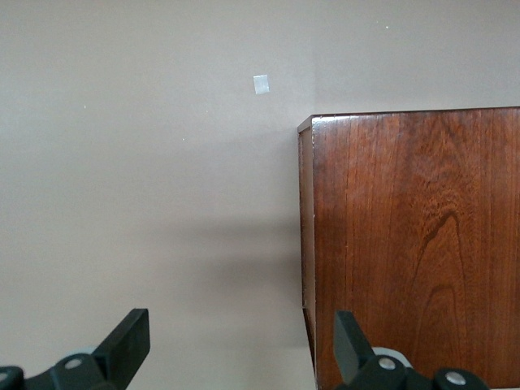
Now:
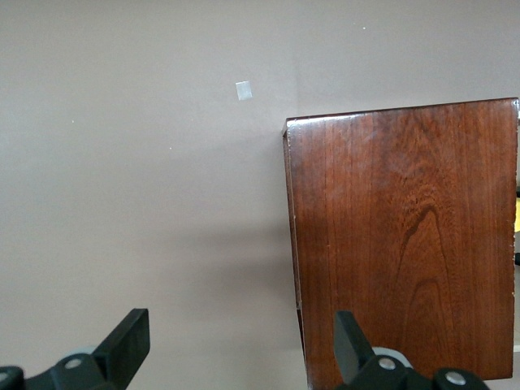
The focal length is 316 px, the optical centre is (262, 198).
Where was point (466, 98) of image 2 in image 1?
[485, 104]
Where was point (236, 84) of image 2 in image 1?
[254, 78]
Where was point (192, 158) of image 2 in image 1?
[205, 150]
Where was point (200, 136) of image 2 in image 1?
[214, 129]
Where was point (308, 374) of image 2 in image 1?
[317, 374]
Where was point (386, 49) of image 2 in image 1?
[408, 49]
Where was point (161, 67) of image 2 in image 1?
[178, 56]
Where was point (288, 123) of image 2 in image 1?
[313, 120]
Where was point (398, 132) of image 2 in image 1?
[424, 134]
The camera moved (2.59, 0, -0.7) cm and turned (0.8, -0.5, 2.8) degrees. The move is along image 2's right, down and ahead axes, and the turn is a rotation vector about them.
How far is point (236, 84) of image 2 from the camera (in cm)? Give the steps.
In image 1: (254, 78)
Lens distortion: small
Without the rotation = (254, 78) rotated by (-0.8, 0.5, -2.8) degrees = (251, 84)
Parallax in x = 251 - 236 = 15 px
Pixels from centre = 251 - 262 = -11 px
Depth = (focal length · move right - pixels from centre · move ahead) / parallax = (316 · 2.59 - (-11) · (-0.7)) / 15 = (818.44 - 7.7) / 15 = 810.74 / 15 = 54.0 cm
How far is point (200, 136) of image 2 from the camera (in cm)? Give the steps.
In image 1: (214, 129)
Lens distortion: small
Without the rotation = (214, 129) rotated by (-0.8, 0.5, -2.8) degrees = (214, 136)
Parallax in x = 214 - 200 = 14 px
Pixels from centre = 214 - 262 = -48 px
Depth = (focal length · move right - pixels from centre · move ahead) / parallax = (316 · 2.59 - (-48) · (-0.7)) / 14 = (818.44 - 33.6) / 14 = 784.84 / 14 = 56.1 cm
